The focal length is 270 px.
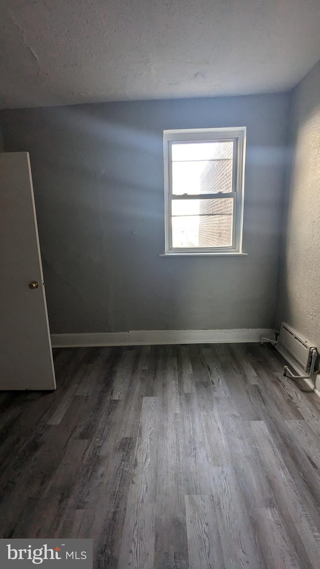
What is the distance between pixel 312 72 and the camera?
212 cm

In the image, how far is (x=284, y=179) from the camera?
2.69 metres

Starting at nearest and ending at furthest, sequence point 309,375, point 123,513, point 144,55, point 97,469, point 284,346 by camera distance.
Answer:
point 123,513 → point 97,469 → point 144,55 → point 309,375 → point 284,346

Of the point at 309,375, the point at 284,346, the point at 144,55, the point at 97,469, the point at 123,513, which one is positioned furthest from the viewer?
the point at 284,346

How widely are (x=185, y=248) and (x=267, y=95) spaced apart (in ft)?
5.28

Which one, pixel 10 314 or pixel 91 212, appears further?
pixel 91 212

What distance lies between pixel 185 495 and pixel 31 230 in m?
1.91

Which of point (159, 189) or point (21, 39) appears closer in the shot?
point (21, 39)

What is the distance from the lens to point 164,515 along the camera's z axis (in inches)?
49.9

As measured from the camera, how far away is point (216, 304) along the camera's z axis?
2.98 meters

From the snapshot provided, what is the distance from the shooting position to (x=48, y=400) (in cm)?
216

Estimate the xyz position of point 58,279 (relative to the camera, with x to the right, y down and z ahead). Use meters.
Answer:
(-1.11, -0.05, 2.96)

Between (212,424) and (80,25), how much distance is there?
2.60 metres

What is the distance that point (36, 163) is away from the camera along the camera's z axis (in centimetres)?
273

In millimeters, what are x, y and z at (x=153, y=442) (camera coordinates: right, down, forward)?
(-39, 986, 1696)

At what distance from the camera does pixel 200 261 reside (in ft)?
9.45

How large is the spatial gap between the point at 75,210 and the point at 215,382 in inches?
84.9

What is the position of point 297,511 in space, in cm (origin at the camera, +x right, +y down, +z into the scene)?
(64, 106, 127)

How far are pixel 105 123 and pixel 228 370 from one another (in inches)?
103

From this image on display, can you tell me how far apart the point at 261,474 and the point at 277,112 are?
9.62 feet

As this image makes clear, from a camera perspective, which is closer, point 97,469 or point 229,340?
point 97,469

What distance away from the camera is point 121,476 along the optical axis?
148cm

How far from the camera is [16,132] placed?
267 cm
